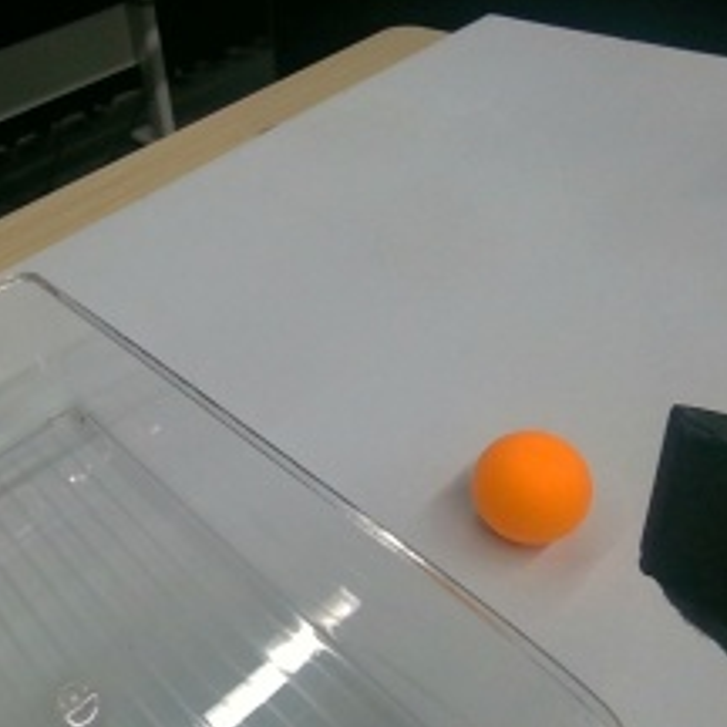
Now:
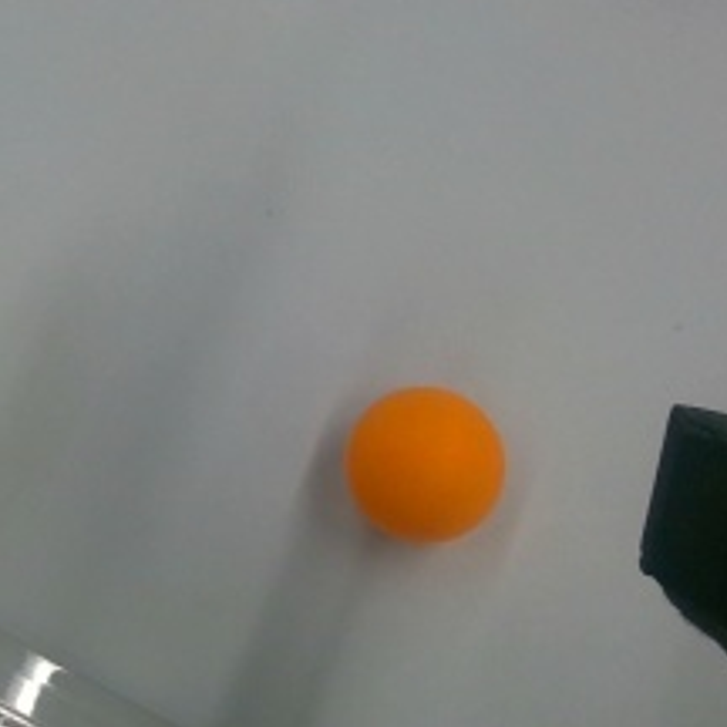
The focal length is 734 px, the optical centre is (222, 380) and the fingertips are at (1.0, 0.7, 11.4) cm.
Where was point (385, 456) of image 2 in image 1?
[498, 473]
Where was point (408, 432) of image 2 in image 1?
[518, 459]
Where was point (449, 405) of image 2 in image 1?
[552, 444]
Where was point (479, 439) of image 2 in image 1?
[573, 470]
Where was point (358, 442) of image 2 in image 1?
[482, 464]
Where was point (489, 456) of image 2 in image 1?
[580, 483]
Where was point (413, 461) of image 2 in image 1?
[522, 473]
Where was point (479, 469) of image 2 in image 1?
[570, 492]
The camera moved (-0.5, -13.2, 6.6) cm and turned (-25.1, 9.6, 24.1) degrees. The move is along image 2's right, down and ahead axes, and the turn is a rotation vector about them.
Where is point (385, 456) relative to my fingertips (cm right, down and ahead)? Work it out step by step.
In image 1: (498, 473)
Lens distortion: small
Corrected for the turn = (498, 473) rotated by (25.1, -9.6, -24.1) degrees = (326, 54)
Parallax in y = 54 − 456 = -402 px
Pixels from centre = 54 − 380 = -326 px
Depth = (focal length × move down − pixels from centre × move ahead) ÷ parallax = (734 × (-13.2) − (-326) × 6.6) ÷ (-402) = (-9688.8 − (-2151.6)) ÷ (-402) = -7537.2 ÷ (-402) = 18.7 cm
Right of the camera = (x − centre x) × depth ÷ focal length = (385 − 222) × 18.7 ÷ 734 = 4.2 cm
Down from the camera = (y − centre y) × depth ÷ focal length = (456 − 380) × 18.7 ÷ 734 = 1.9 cm
From the fingertips = (right, down, depth) − fingertips = (4.2, 1.9, 18.7) − (1.0, 0.7, 11.4) = (3.2, 1.2, 7.3) cm
Is that point where the fingertips would close? no
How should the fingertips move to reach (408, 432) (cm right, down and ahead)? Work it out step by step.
In image 1: (518, 459)
Lens distortion: small
Corrected for the turn = (518, 459) rotated by (25.1, -9.6, -24.1) degrees = (340, 31)
Parallax in y = 31 − 432 = -401 px
Pixels from centre = 31 − 380 = -349 px
Depth = (focal length × move down − pixels from centre × move ahead) ÷ parallax = (734 × (-13.2) − (-349) × 6.6) ÷ (-401) = (-9688.8 − (-2303.4)) ÷ (-401) = -7385.4 ÷ (-401) = 18.4 cm
Right of the camera = (x − centre x) × depth ÷ focal length = (408 − 222) × 18.4 ÷ 734 = 4.7 cm
Down from the camera = (y − centre y) × depth ÷ focal length = (432 − 380) × 18.4 ÷ 734 = 1.3 cm
From the fingertips = (right, down, depth) − fingertips = (4.7, 1.3, 18.4) − (1.0, 0.7, 11.4) = (3.7, 0.6, 7.0) cm
Is that point where the fingertips would close? no
